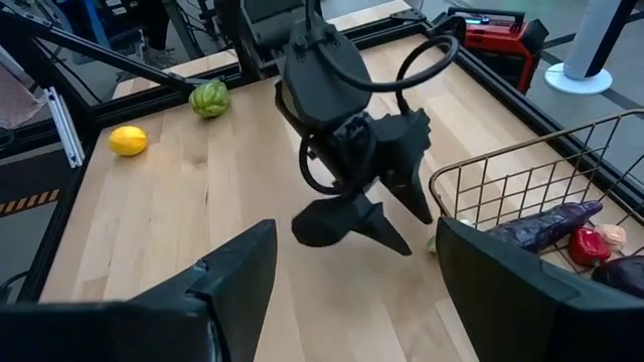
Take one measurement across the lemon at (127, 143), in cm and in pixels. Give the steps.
True size: about 5.1 cm
Edge pixels: (127, 126), (127, 155)
Apparent size = 155 - 126 = 29 px
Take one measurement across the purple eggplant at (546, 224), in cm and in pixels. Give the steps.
True size: about 3.3 cm
Edge pixels: (542, 212), (552, 243)
Apparent size = sqrt((552 - 542)^2 + (243 - 212)^2) = 33 px
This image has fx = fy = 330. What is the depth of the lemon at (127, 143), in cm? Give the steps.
Distance from the camera = focal length * true size / apparent size = 330 * 5.1 / 29 = 58.0 cm
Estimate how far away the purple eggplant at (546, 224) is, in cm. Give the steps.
Distance from the camera = focal length * true size / apparent size = 330 * 3.3 / 33 = 33.0 cm
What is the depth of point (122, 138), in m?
0.57
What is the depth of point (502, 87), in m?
0.51
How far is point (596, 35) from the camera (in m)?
1.57
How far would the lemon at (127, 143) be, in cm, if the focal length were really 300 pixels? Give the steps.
Distance from the camera = focal length * true size / apparent size = 300 * 5.1 / 29 = 52.8 cm
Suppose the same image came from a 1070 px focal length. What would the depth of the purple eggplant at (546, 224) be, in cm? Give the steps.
Distance from the camera = focal length * true size / apparent size = 1070 * 3.3 / 33 = 107.0 cm
